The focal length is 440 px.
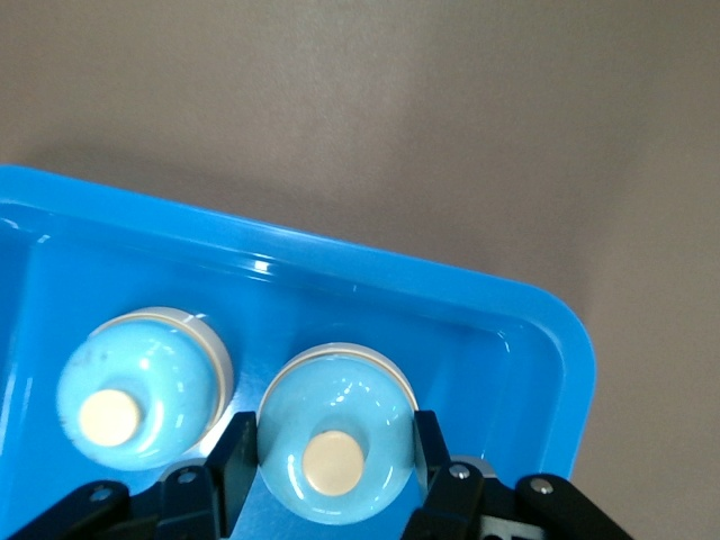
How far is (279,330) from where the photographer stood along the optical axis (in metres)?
0.192

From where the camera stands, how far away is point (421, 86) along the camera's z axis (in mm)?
188

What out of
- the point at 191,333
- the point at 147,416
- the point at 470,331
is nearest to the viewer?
the point at 147,416

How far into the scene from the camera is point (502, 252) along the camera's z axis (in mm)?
195

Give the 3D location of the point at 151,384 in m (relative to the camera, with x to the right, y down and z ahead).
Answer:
(-0.076, 0.040, 0.156)

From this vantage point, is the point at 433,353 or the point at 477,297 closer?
the point at 477,297

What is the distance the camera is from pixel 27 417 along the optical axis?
190 mm

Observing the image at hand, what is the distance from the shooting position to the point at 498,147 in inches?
7.54

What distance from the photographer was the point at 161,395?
0.512 ft

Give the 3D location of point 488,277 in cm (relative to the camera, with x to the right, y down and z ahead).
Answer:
(4.7, 0.2, 16.3)

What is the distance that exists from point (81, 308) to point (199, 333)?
0.055 m

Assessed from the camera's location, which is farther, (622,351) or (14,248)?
(622,351)

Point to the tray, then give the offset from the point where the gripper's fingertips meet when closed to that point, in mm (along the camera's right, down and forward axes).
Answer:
(451, 303), offset (44, -48, 1)

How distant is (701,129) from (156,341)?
249 mm

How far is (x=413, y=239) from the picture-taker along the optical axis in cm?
19.3

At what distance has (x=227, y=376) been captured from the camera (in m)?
0.183

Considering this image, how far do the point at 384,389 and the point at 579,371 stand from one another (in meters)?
0.083

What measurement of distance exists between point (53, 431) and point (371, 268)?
0.528 feet
